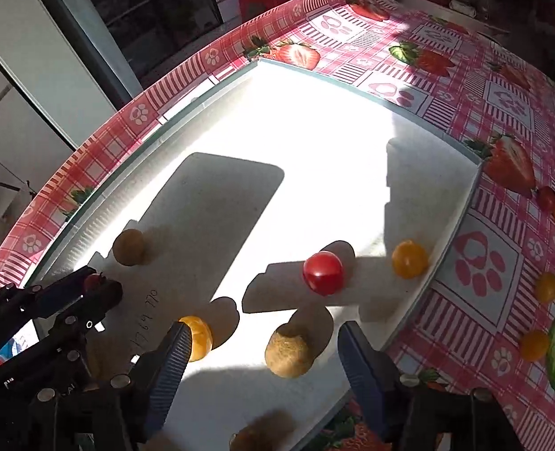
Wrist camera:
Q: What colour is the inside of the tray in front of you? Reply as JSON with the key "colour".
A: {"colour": "white"}
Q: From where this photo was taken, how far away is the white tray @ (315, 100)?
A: approx. 212 mm
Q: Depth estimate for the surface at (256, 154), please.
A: approx. 204 mm
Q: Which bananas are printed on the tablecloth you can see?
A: It shows strawberries, not bananas.
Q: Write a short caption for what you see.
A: Small round fruits in a sunlit tray
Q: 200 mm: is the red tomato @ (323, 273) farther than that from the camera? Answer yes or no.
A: no
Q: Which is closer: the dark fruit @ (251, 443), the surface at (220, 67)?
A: the dark fruit @ (251, 443)
